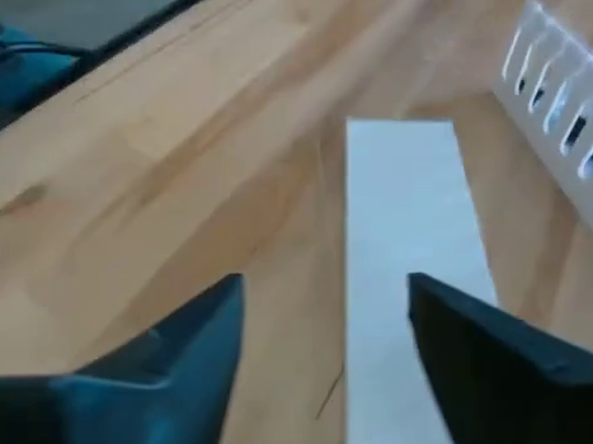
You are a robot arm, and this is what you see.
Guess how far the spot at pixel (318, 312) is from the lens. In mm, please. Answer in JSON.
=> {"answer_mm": 142}
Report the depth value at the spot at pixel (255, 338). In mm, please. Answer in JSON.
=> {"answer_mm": 137}
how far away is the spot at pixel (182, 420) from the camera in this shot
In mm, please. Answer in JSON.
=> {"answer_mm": 60}
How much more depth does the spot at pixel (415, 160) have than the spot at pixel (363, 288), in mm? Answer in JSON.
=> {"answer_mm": 36}
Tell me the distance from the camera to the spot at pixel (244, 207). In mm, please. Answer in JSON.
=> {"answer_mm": 172}
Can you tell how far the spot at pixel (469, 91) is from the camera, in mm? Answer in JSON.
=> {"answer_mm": 210}
